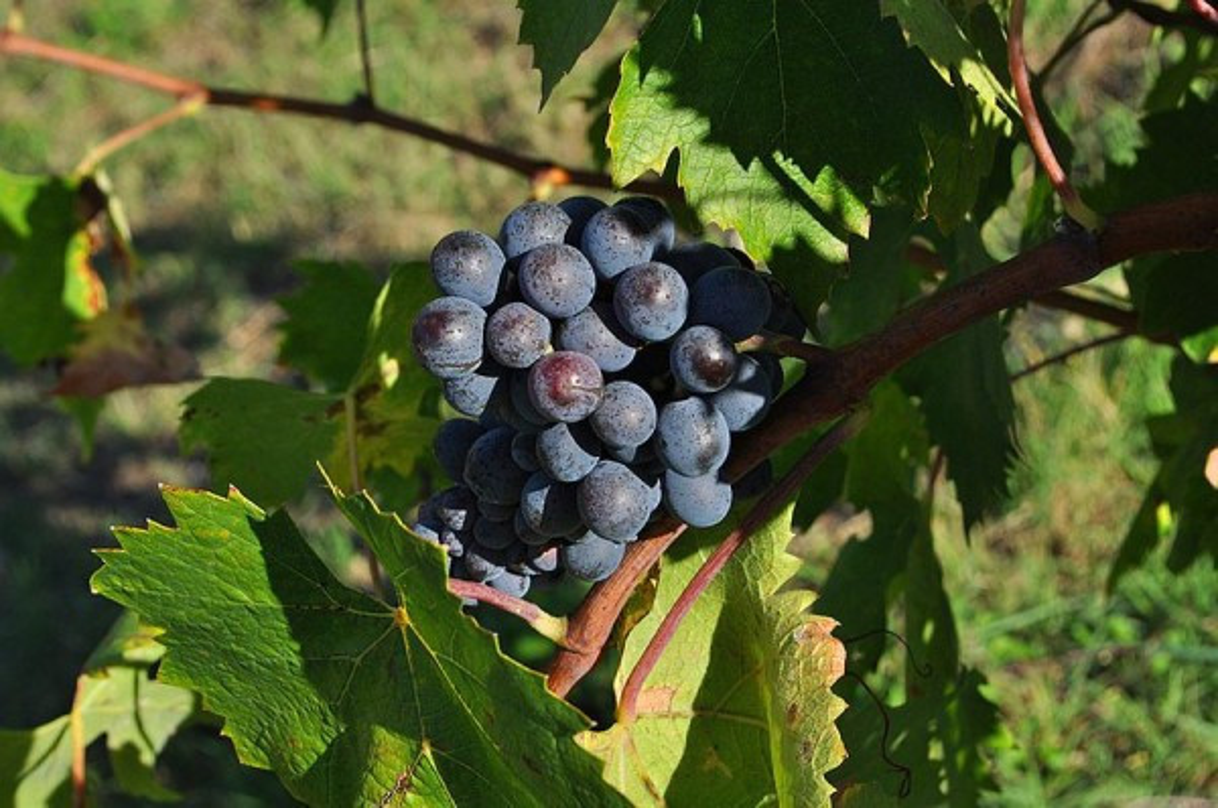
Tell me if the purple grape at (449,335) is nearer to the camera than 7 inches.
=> No
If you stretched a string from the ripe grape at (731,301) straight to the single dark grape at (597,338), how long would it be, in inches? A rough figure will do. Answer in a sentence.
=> The distance of the ripe grape at (731,301) from the single dark grape at (597,338) is about 1 inch.
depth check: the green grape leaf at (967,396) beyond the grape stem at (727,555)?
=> Yes
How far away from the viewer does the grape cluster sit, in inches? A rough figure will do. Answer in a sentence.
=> The range from the camera to the grape cluster is 17 inches.
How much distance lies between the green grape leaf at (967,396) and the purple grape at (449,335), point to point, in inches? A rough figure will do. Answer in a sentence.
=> The direct distance between the green grape leaf at (967,396) and the purple grape at (449,335) works out to 7 inches.
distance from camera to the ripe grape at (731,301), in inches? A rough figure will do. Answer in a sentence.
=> The photo places the ripe grape at (731,301) at a depth of 17 inches.
